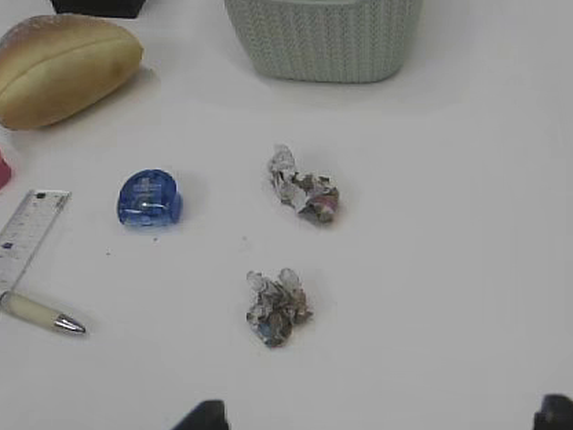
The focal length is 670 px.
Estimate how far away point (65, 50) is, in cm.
46.6
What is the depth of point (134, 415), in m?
0.366
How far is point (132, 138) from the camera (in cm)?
49.9
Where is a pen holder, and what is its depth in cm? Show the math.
Pixel: (340, 26)
Edge pixels: (234, 26), (415, 26)
Apparent size = 415 - 234 = 181 px
True size ~ 13.3 cm
Distance = focal length * true size / apparent size = 670 * 13.3 / 181 = 49.2 cm
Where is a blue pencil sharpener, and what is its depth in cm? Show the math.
Pixel: (150, 201)
Edge pixels: (119, 198), (181, 198)
Apparent size = 181 - 119 = 62 px
True size ~ 3.8 cm
Distance = focal length * true size / apparent size = 670 * 3.8 / 62 = 41.1 cm
